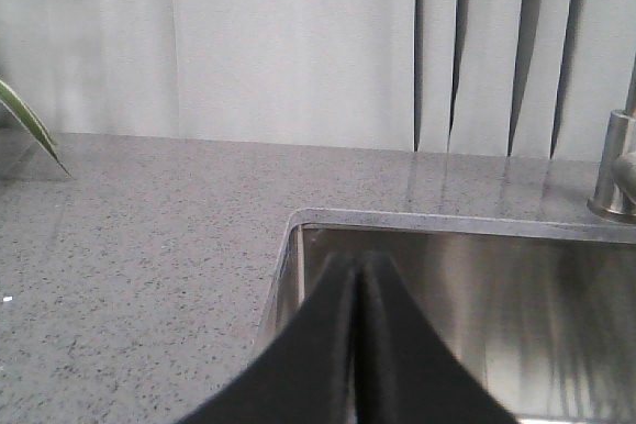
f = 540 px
For the fingers to line up with the plant near 14,107, the hand should shift 25.7 centimetres to the left.
The remaining forward travel before the fingers are even with the plant near 14,107 is 33.4 centimetres.
